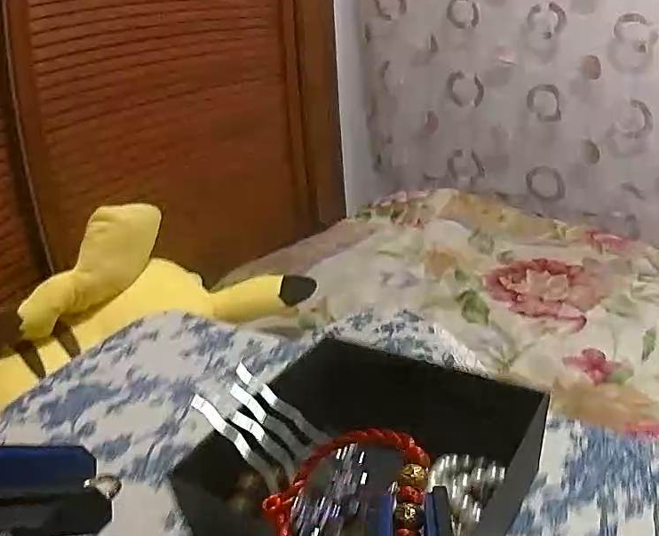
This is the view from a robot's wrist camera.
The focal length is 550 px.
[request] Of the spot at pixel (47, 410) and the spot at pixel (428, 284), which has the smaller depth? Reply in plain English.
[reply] The spot at pixel (47, 410) is nearer.
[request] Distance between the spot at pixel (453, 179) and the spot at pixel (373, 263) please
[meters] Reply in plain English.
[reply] That's roughly 1.20 metres.
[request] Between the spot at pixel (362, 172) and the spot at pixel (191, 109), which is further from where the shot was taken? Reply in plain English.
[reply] I think the spot at pixel (362, 172).
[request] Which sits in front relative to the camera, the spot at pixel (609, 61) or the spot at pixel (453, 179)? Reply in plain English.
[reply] Closer: the spot at pixel (609, 61)
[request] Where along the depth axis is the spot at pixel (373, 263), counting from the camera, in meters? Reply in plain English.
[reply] It's about 1.17 metres away.
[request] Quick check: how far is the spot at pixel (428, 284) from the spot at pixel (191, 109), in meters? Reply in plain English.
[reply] Looks like 0.62 metres.
